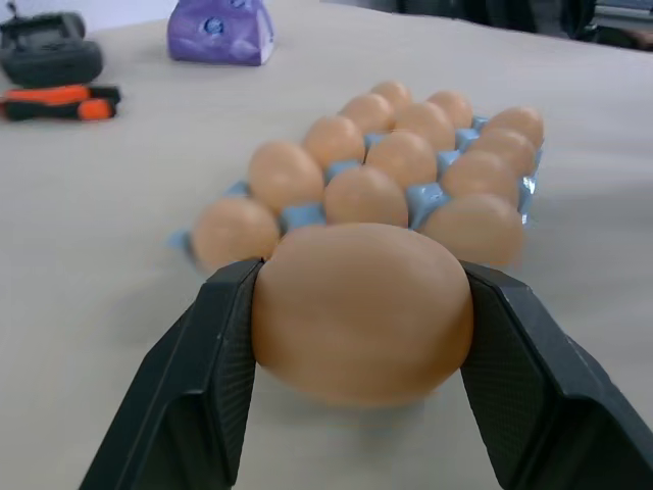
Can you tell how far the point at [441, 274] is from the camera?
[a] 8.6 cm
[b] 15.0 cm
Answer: [a]
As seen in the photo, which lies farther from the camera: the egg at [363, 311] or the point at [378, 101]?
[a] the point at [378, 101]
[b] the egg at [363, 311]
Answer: [a]
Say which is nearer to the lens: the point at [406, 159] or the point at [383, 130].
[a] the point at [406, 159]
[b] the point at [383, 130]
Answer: [a]
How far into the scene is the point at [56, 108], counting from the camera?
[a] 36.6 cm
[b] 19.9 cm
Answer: [a]
